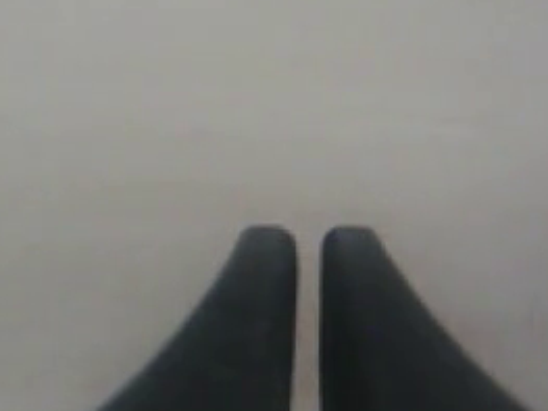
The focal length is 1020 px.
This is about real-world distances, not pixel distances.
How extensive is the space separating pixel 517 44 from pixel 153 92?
0.618 feet

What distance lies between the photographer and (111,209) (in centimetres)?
43.4

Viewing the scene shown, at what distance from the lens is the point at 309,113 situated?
482mm

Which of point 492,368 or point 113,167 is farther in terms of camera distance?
point 113,167

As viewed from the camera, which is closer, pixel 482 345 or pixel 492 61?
pixel 482 345

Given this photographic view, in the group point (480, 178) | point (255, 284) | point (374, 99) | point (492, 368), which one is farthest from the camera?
point (374, 99)

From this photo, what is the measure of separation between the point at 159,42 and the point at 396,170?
16.5 centimetres

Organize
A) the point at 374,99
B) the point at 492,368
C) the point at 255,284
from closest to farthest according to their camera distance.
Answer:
1. the point at 255,284
2. the point at 492,368
3. the point at 374,99

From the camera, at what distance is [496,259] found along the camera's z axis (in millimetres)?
398

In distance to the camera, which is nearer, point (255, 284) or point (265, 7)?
point (255, 284)

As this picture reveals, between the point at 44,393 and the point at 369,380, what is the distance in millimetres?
295

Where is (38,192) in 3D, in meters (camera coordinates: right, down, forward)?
(-0.100, -0.006, 0.446)

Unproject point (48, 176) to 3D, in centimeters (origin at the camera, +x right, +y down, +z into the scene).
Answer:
(-9.8, -1.3, 45.4)

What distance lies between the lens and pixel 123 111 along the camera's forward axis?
492mm

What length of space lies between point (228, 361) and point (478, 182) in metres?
0.361

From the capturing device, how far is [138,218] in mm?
430

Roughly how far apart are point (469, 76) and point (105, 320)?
0.221 metres

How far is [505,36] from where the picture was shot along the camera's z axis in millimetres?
527

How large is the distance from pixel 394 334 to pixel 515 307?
0.298m

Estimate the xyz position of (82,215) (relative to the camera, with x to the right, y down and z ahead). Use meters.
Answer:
(-0.079, 0.004, 0.433)

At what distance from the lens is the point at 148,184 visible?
44.7cm

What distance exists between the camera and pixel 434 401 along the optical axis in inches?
3.17

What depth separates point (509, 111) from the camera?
47.5 cm
